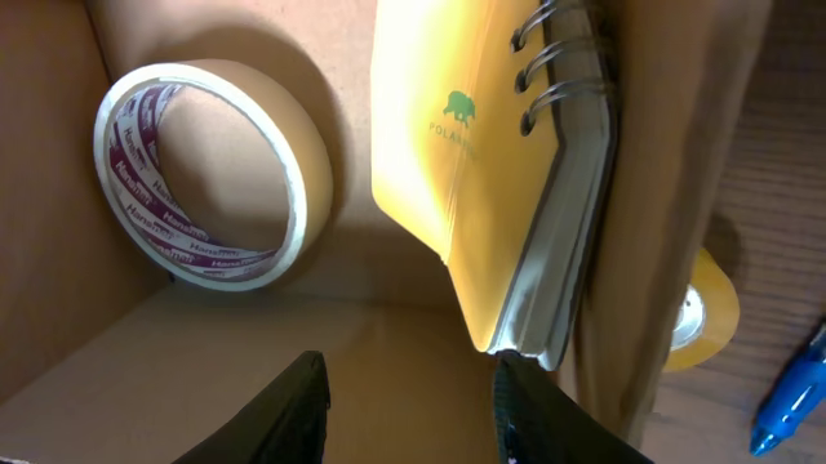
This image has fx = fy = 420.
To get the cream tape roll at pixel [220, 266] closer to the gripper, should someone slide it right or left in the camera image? right
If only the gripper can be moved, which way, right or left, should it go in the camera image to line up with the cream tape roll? left
